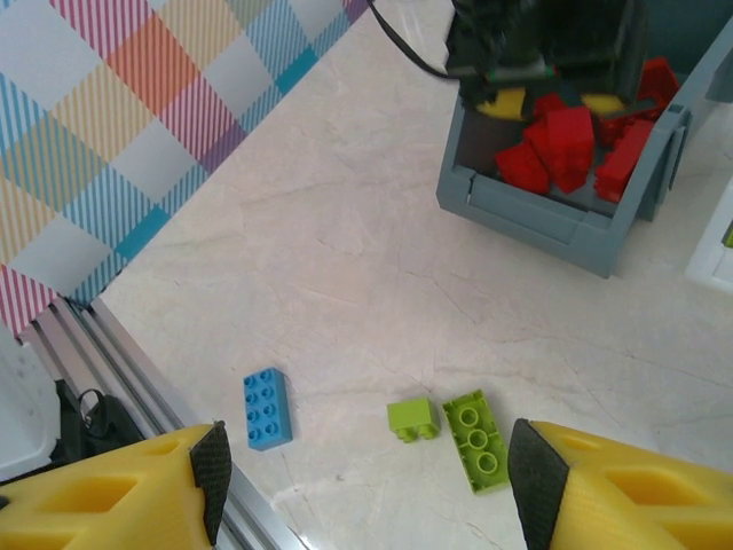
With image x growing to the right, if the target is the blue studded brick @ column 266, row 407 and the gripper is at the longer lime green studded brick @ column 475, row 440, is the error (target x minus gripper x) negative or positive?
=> negative
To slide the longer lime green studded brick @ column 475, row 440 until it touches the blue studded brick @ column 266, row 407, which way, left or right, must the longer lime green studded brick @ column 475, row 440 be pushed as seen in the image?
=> left
